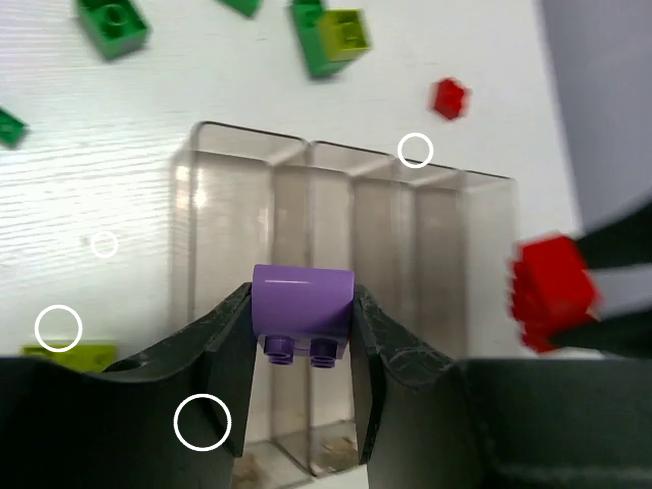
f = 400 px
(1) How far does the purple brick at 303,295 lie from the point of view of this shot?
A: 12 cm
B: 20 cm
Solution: A
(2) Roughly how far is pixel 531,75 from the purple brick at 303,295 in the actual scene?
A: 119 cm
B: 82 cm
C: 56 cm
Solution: C
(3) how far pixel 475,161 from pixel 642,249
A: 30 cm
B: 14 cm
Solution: A
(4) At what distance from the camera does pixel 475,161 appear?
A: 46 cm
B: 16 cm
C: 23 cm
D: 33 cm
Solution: A
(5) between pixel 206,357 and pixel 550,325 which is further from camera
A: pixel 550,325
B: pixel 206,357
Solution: A
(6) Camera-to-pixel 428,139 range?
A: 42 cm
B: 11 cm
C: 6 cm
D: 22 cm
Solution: A
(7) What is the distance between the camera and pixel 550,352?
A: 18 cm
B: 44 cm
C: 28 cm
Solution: A
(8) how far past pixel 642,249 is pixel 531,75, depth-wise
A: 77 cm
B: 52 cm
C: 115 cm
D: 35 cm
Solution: D
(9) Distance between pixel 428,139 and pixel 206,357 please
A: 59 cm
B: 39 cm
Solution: B
